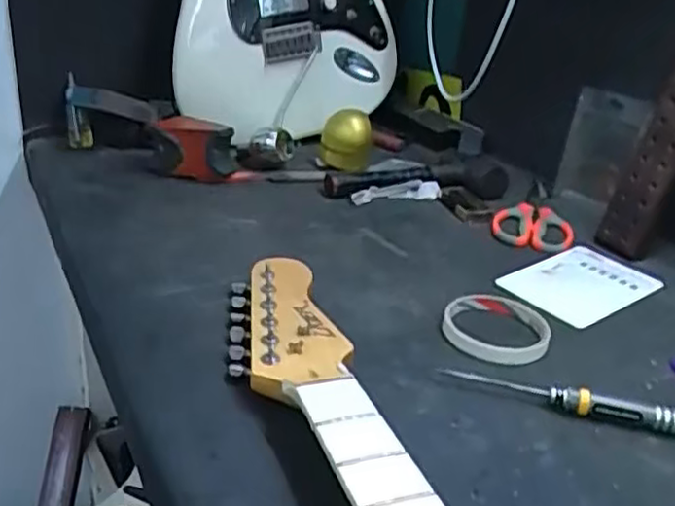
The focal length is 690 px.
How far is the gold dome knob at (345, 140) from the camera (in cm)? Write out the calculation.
Opposite edges: (347, 108), (347, 172)
True span ≈ 8.2 cm
Span in pixels = 172 − 108 = 64 px
Depth = focal length × true span ÷ span in pixels = 690 × 8.2 ÷ 64 = 88.4 cm
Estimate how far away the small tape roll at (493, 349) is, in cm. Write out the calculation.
Opposite edges: (442, 316), (550, 343)
True span ≈ 9.3 cm
Span in pixels = √((550 − 442)² + (343 − 316)²) = 111 px
Depth = focal length × true span ÷ span in pixels = 690 × 9.3 ÷ 111 = 57.8 cm
